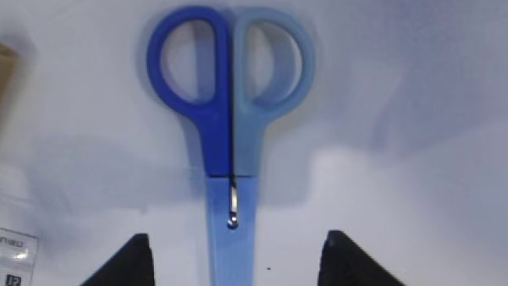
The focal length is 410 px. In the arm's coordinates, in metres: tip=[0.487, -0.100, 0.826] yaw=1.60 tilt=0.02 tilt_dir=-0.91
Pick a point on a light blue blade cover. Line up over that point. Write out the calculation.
Light blue blade cover: at (232, 274)
Spot straight below the gripper: (234, 196)
Offset right in the image ≈ -0.001 m
Offset up in the image ≈ -0.033 m
Image right, in the arm's axes = (cos(yaw), sin(yaw)) = (cos(1.60), sin(1.60)) = (-0.029, 1.000)
Image up, in the arm's axes = (-sin(yaw), cos(yaw)) = (-1.000, -0.029)
Move = offset right · image right + offset up · image up = -0.001 · (-0.029, 1.000) + (-0.033) · (-1.000, -0.029) = (0.033, 0.000) m
Target = tip + move = (0.487, -0.100) + (0.033, 0.000) = (0.520, -0.100) m
Length of the move = √(0.033² + 0.000²) = 0.033 m
Lined up already (within 0.02 m)? 0.033 ≥ 0.02, so no
